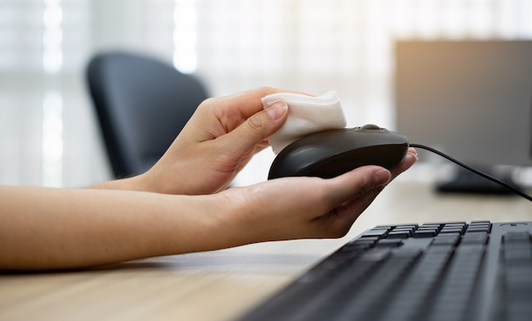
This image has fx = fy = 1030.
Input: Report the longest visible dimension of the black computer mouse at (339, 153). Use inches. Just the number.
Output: 4.2
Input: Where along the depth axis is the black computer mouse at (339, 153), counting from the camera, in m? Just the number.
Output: 0.786
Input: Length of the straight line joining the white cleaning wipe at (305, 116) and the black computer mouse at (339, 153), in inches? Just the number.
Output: 2.3
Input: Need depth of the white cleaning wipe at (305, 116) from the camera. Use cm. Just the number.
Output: 83.0
